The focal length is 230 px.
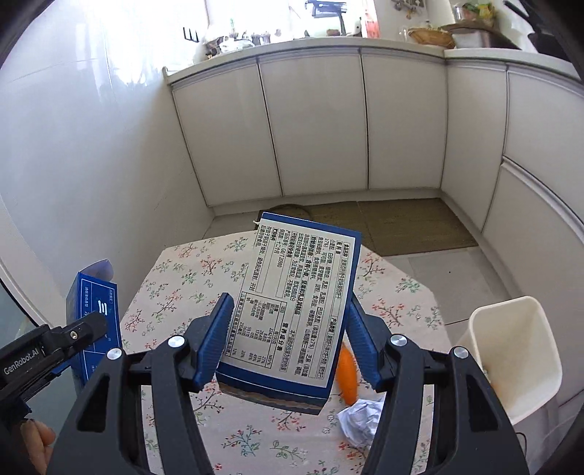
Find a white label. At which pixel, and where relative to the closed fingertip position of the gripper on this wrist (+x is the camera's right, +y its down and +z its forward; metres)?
(292, 303), offset (0.001, -0.006, -0.021)

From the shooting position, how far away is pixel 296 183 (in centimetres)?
102.1

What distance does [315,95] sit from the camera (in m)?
0.757

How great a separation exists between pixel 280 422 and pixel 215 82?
1064 mm

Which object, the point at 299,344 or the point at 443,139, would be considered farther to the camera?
the point at 443,139

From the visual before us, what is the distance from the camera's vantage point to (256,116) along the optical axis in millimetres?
823

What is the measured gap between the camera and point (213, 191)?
1071 mm

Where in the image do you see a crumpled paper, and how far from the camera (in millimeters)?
(360, 420), 177 millimeters

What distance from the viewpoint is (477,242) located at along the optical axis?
719mm

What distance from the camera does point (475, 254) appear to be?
682 millimetres

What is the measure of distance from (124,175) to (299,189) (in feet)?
2.466

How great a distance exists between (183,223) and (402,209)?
1012 millimetres

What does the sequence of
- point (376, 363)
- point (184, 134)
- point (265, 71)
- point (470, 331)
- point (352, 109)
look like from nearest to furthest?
1. point (376, 363)
2. point (470, 331)
3. point (265, 71)
4. point (352, 109)
5. point (184, 134)

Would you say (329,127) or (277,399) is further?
(329,127)

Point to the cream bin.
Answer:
[518,358]

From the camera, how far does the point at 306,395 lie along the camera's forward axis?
89 mm

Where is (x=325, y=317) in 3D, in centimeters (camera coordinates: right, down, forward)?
(1.9, 3.7, 10.4)

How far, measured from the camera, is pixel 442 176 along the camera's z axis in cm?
90.7

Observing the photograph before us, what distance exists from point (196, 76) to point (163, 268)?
794 mm

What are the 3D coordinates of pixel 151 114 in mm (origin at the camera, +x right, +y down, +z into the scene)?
(-524, -487, 647)
